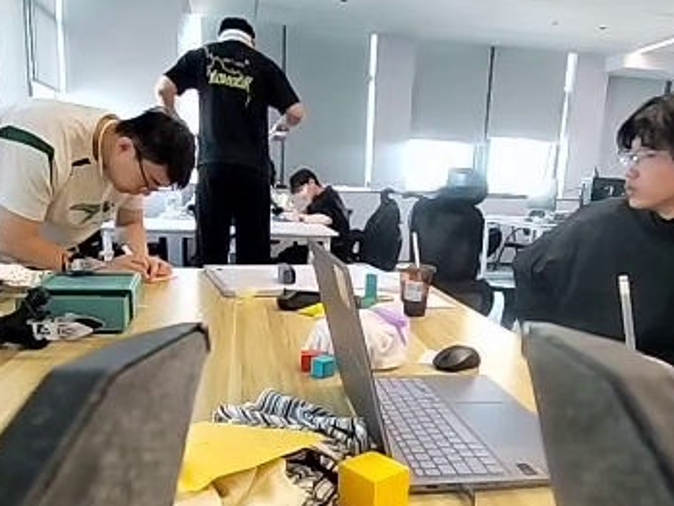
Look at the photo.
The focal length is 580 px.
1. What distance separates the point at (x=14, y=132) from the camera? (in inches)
49.7
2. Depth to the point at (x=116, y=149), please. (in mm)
1390
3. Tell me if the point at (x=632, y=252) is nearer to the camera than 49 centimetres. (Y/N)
N
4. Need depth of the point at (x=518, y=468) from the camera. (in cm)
59.4
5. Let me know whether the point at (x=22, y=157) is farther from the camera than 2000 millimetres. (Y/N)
N
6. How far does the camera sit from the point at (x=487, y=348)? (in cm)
103.4
